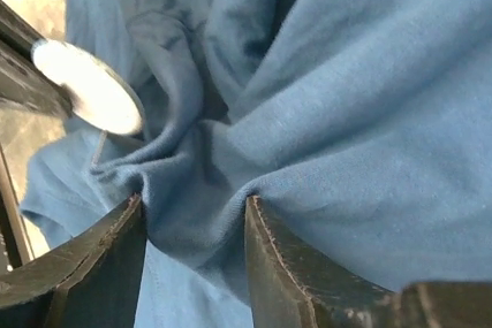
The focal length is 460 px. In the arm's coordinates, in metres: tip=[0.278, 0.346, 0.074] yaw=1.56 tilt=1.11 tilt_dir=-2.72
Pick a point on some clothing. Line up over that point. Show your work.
Clothing: pixel (353, 63)
Where the gripper would land: (220, 205)
Error right in the picture ~ 0.044 m
Error up in the picture ~ 0.045 m
Picture right, in the arm's axes = (cos(yaw), sin(yaw)) = (cos(1.56), sin(1.56)) = (0.011, 1.000)
Picture up, in the arm's axes = (-sin(yaw), cos(yaw)) = (-1.000, 0.011)
Move = error right * picture right + error up * picture up = 0.044 * (0.011, 1.000) + 0.045 * (-1.000, 0.011) = (-0.045, 0.044) m
Goal = tip + move = (0.278, 0.346) + (-0.045, 0.044) = (0.233, 0.390) m
Distance to move = sqrt((-0.045)**2 + 0.044**2) = 0.063 m
Lined up before moving (within 0.02 m)? 0.063 >= 0.02, so no
